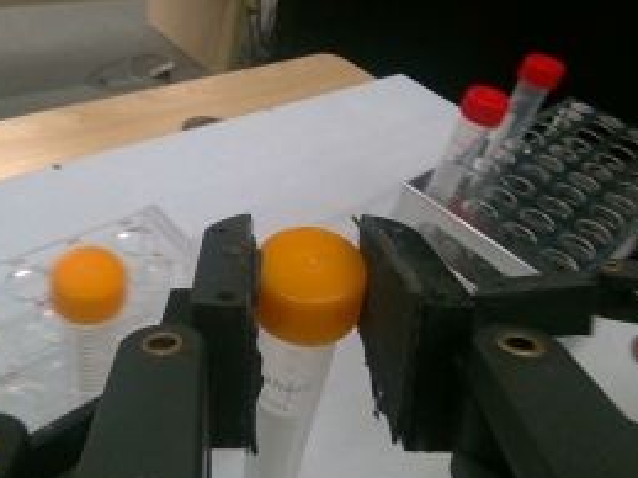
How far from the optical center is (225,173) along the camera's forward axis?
0.40 metres

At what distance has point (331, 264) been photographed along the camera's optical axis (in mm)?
102

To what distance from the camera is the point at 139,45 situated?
207.9 centimetres

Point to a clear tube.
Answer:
(284, 412)

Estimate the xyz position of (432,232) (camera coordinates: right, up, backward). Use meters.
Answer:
(0.061, 0.003, -0.307)

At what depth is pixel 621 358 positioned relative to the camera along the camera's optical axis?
35.8 centimetres

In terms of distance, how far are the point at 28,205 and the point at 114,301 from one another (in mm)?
221

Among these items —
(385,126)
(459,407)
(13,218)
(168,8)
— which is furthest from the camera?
(168,8)

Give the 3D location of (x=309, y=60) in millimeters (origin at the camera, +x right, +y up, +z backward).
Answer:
(-14, 210, -639)

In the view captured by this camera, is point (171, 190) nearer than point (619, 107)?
Yes

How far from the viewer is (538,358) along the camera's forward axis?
0.238ft

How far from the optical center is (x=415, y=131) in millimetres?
519

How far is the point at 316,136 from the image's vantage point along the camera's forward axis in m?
0.47

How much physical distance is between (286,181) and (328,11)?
3.750 feet

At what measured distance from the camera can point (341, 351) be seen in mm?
303

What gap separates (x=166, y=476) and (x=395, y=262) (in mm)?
54

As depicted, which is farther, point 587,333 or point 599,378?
point 599,378

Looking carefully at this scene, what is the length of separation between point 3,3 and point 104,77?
533mm
